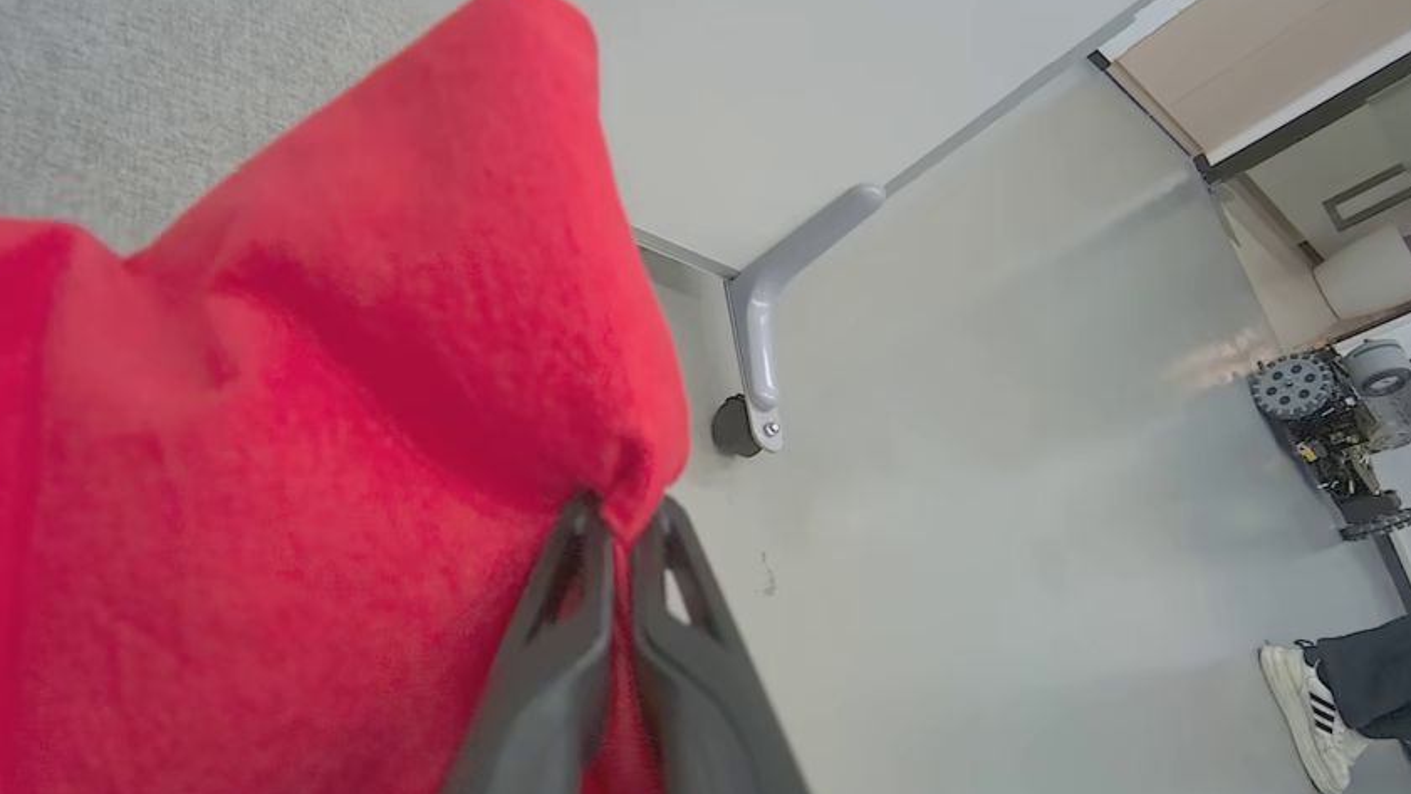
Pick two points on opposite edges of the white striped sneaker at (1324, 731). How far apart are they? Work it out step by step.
Real span ~ 30.6 cm
Endpoints: (1287, 646), (1348, 784)
Span in the image = sqrt((1348 - 1287)**2 + (784 - 646)**2) = 151 px
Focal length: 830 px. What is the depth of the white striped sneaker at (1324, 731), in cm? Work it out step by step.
Depth = focal length * real span / span in the image = 830 * 30.6 / 151 = 168.2 cm
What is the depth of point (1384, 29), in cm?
305.7
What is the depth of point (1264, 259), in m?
3.342
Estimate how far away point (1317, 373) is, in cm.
240.1
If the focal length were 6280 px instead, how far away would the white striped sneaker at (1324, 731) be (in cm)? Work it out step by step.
Depth = focal length * real span / span in the image = 6280 * 30.6 / 151 = 1272.6 cm
